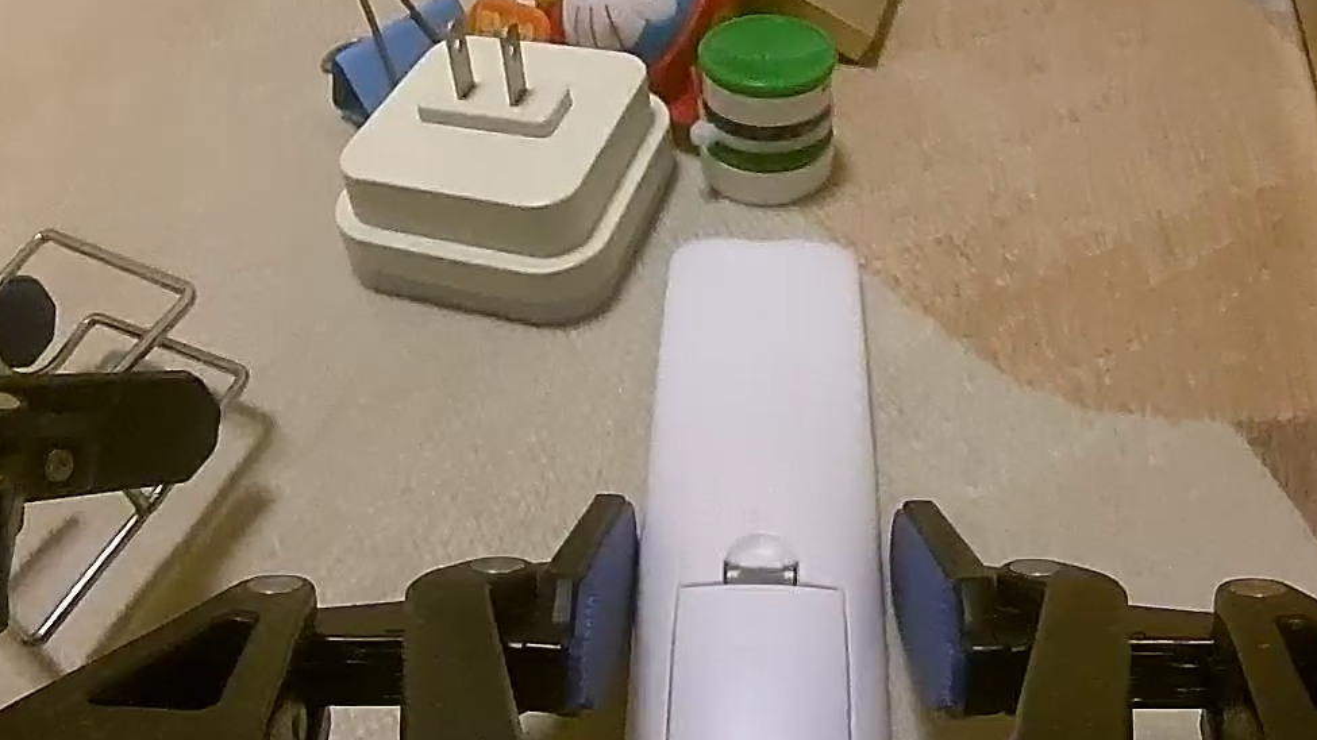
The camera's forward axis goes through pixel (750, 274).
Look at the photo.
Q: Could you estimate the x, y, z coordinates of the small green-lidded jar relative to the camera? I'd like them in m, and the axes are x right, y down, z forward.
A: [0.001, -0.033, 0.211]
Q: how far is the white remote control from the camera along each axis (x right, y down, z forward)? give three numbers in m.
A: [-0.001, 0.021, 0.147]
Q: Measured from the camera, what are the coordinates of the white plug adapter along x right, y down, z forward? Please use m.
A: [-0.048, -0.018, 0.186]
